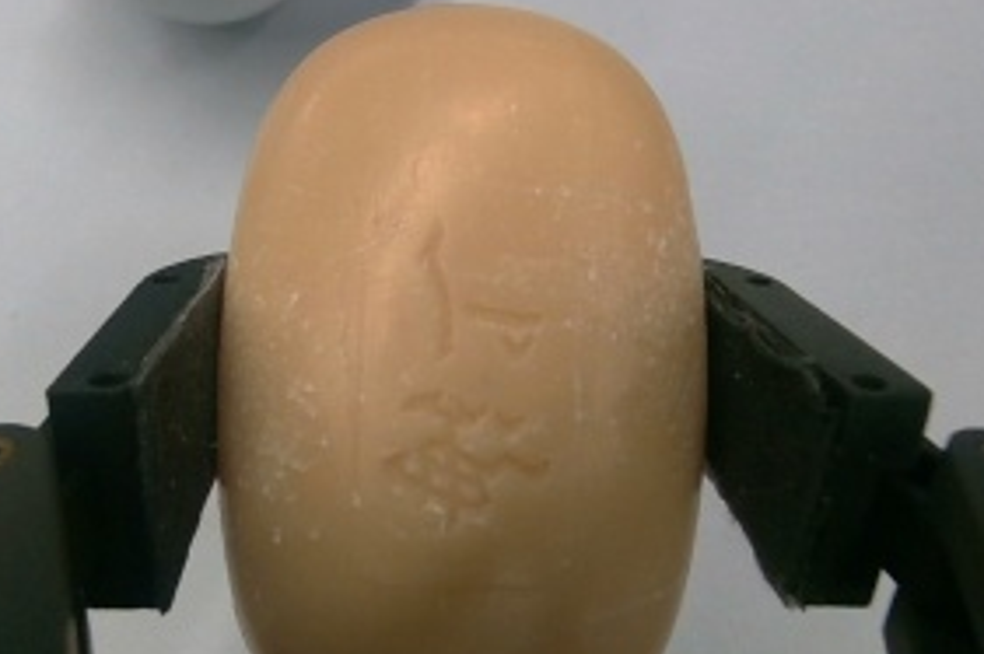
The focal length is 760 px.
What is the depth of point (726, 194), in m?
0.202
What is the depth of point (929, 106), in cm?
20.2
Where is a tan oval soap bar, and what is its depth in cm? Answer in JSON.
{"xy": [463, 323], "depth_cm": 8.2}
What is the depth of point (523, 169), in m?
0.086
